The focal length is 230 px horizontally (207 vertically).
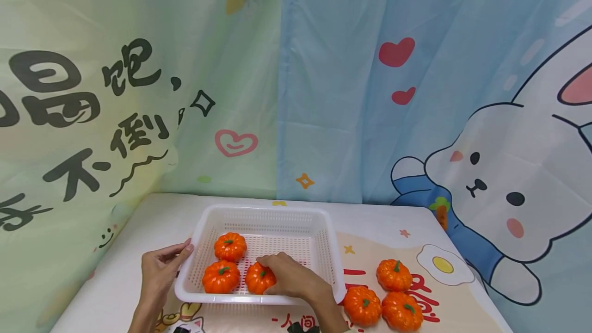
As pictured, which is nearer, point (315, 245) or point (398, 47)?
point (398, 47)

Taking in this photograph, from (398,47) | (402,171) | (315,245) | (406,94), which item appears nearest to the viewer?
(398,47)

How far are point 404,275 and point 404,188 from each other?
1.146 ft

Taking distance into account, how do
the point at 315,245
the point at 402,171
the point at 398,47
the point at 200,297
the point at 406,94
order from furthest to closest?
1. the point at 402,171
2. the point at 315,245
3. the point at 406,94
4. the point at 398,47
5. the point at 200,297

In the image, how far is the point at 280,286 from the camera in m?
0.453

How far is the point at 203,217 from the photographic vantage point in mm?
592

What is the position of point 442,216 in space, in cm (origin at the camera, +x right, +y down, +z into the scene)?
(53.3, 19.2, 78.9)

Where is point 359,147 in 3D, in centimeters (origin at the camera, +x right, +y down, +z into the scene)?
(20.0, -6.2, 64.0)

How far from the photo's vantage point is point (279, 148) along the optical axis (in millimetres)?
673

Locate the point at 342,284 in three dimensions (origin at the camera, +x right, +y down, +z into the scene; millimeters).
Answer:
(115, 278, 485)

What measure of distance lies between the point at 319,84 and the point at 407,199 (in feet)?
1.971

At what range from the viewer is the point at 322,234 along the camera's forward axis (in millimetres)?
625

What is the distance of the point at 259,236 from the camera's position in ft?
2.215

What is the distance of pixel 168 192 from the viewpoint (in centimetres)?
80.2

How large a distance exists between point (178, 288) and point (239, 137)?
1.391 ft

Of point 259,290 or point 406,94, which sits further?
point 406,94

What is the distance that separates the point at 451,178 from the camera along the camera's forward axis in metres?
0.741

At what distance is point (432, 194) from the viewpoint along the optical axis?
0.792 metres

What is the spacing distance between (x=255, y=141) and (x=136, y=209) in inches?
17.33

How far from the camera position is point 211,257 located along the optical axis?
584 millimetres

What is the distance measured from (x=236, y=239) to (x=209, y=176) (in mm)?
271

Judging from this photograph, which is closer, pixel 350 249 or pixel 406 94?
pixel 406 94

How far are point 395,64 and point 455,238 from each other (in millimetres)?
612
